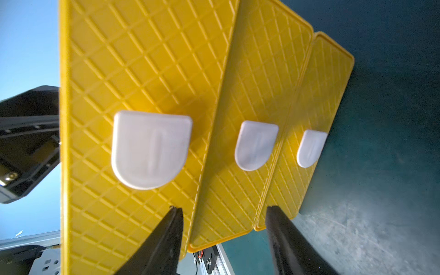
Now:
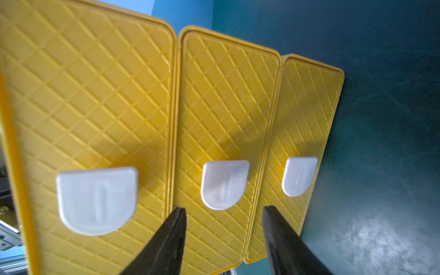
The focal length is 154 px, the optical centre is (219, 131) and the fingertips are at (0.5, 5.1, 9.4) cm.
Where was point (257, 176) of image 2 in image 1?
[278, 145]
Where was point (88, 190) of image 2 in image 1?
[145, 136]
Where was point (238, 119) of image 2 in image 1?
[272, 85]
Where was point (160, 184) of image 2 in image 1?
[203, 144]
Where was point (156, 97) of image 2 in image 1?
[216, 47]
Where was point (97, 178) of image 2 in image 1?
[155, 123]
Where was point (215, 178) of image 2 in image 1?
[250, 137]
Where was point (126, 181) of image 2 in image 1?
[182, 130]
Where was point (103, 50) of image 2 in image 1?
out of view
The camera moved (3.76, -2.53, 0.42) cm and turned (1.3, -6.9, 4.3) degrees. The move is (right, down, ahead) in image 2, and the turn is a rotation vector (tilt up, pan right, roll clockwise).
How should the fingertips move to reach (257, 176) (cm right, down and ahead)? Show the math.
Same point in image 1: (278, 145)
Lens distortion: small
With the camera's turn undone = (278, 145) rotated by (-1.3, 6.9, -4.3) degrees = (302, 144)
Parallax in x = 302 - 257 = 45 px
Pixels from centre = 302 - 219 = 83 px
Depth = (focal length · move right - pixels from centre · move ahead) / parallax = (154 · 3.76 - 83 · 0.42) / 45 = (579.04 - 34.86) / 45 = 544.18 / 45 = 12.1 cm
Right of the camera ≈ 3.0 cm
Down from the camera ≈ 3.3 cm
Offset = (right, down, depth) - fingertips = (3.0, 3.3, 12.1) - (0.5, 5.1, 9.4) = (2.5, -1.8, 2.7) cm
Would the fingertips close on that exact spot? no
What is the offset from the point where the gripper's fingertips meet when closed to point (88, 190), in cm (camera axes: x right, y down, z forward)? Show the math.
Same point in image 1: (145, 136)
Lens distortion: small
With the camera's turn undone = (145, 136) rotated by (-1.3, 6.9, -4.3) degrees = (167, 144)
Parallax in x = 167 - 88 = 79 px
Pixels from centre = 167 - 219 = -52 px
Depth = (focal length · move right - pixels from centre · move ahead) / parallax = (154 · 3.76 - (-52) · 0.42) / 79 = (579.04 - (-21.84)) / 79 = 600.88 / 79 = 7.6 cm
Right of the camera ≈ -6.5 cm
Down from the camera ≈ 2.7 cm
Offset = (right, down, depth) - fingertips = (-6.5, 2.7, 7.6) - (0.5, 5.1, 9.4) = (-7.0, -2.4, -1.8) cm
Would the fingertips close on that exact spot? no
